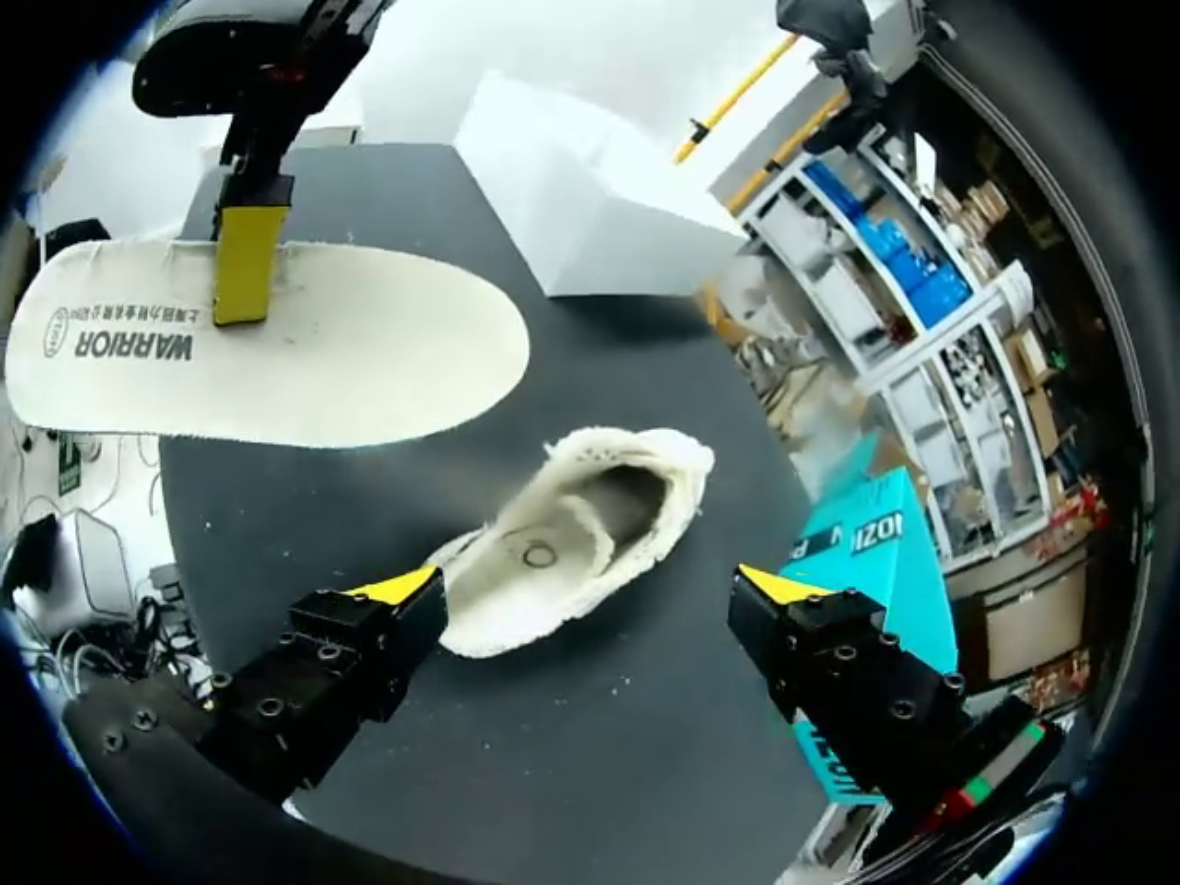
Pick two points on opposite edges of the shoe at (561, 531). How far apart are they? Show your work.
Physical size ≈ 7.8 cm
Opposite edges: (520, 489), (618, 589)
Size in pixels = √((618 - 520)² + (589 - 489)²) = 140 px
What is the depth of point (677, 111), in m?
1.353
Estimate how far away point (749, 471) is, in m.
0.461
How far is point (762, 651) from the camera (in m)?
0.084
